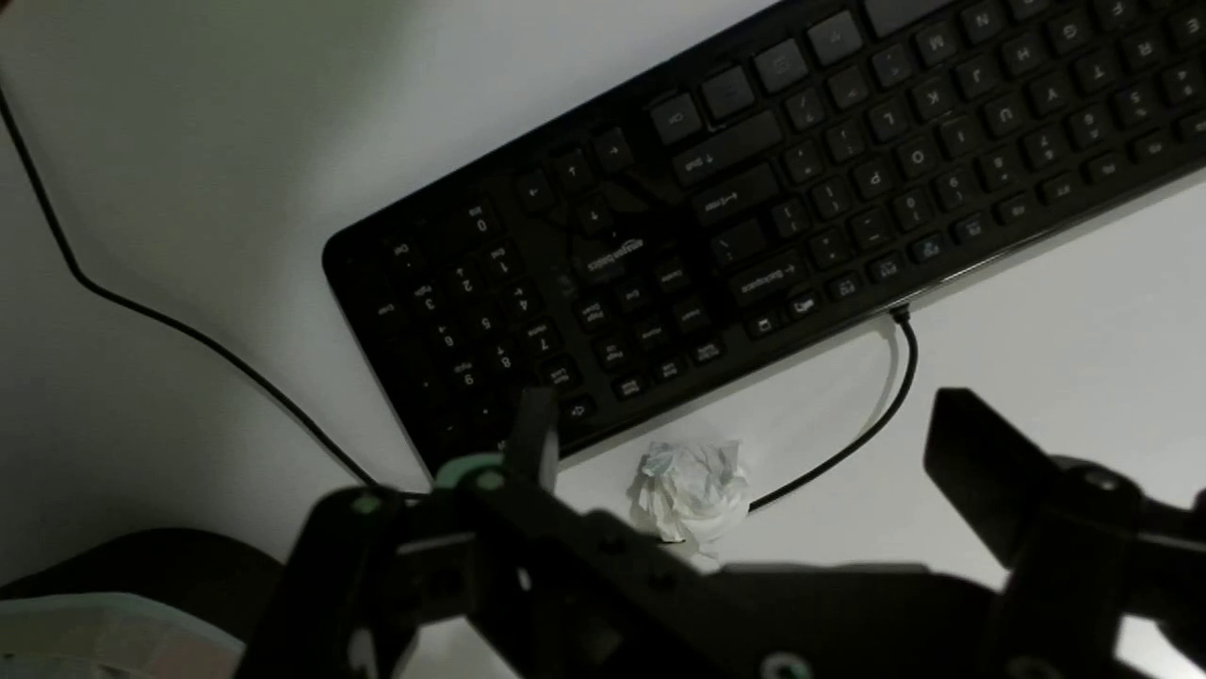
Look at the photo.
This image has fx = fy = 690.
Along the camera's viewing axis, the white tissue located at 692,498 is 31.1 centimetres out.
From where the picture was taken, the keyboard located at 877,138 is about 28.4 centimetres away.
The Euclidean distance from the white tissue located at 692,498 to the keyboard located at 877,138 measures 17.2 centimetres.
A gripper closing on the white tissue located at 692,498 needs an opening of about 5.1 centimetres.
